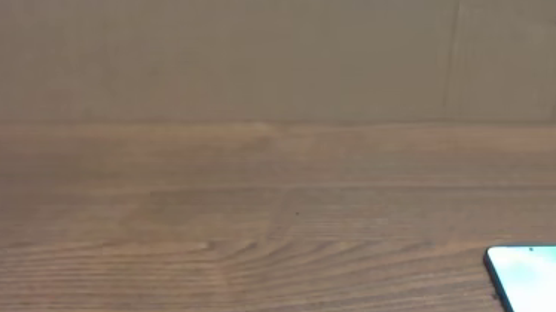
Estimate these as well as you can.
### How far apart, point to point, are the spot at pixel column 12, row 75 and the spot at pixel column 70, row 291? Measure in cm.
36.7 centimeters

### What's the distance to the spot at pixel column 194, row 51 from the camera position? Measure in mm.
594 millimeters

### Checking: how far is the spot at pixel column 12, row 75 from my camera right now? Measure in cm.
62.8 centimeters

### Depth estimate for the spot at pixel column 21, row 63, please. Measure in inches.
24.4 inches

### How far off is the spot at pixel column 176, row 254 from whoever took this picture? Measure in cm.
39.5 centimeters

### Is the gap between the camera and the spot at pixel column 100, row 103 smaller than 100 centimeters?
yep

